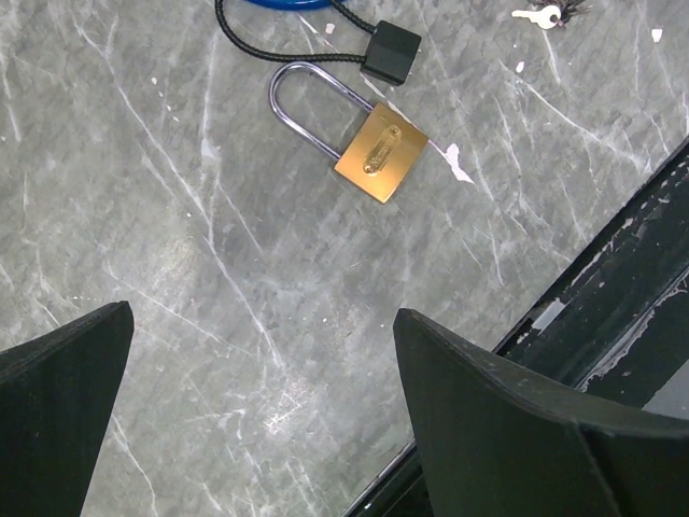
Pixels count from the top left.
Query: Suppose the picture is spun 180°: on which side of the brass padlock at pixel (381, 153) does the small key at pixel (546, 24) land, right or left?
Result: left
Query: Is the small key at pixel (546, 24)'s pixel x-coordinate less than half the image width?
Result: no
